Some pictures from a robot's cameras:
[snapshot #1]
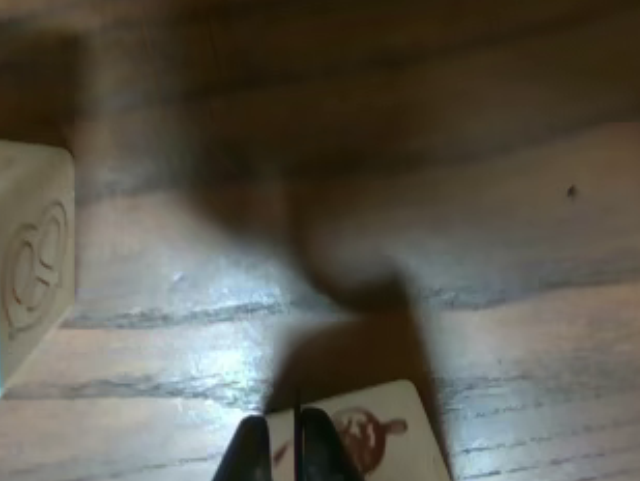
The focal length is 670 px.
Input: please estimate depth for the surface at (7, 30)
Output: It's about 10.4 centimeters away.
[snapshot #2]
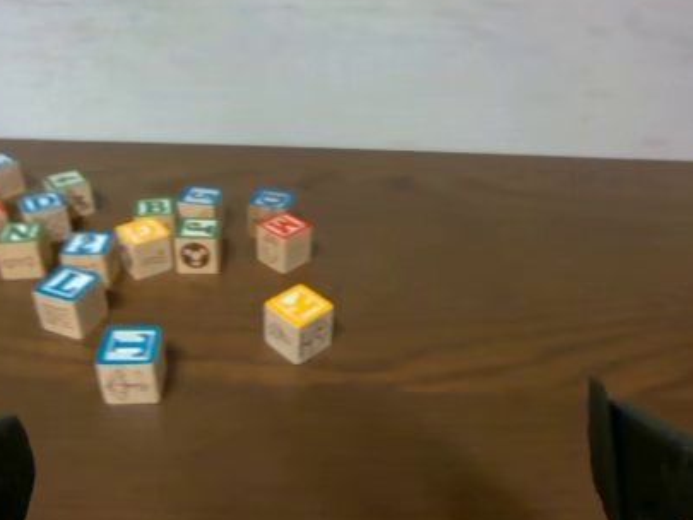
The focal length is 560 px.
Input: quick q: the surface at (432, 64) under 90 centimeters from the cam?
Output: Yes
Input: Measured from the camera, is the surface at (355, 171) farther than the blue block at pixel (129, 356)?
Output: Yes
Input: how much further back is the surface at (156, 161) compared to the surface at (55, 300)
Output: 23.9 centimeters behind.
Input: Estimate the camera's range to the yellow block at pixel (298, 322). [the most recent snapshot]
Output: 31.9 centimeters or so.
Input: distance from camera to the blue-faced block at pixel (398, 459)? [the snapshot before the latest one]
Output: Roughly 11.0 centimeters from the viewpoint.
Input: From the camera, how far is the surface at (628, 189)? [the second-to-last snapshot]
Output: It's 11.1 centimeters away.
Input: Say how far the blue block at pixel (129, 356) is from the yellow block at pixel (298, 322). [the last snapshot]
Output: Estimated: 9.5 centimeters.
